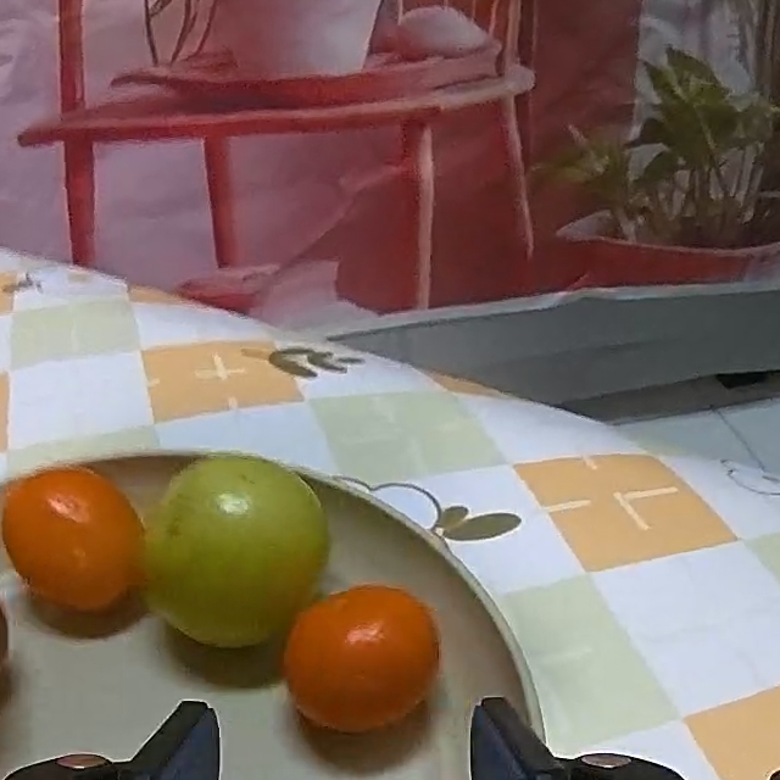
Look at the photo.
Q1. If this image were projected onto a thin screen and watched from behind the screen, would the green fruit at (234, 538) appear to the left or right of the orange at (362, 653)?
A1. right

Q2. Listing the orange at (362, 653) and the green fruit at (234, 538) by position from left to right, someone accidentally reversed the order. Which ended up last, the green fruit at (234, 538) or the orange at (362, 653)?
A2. the green fruit

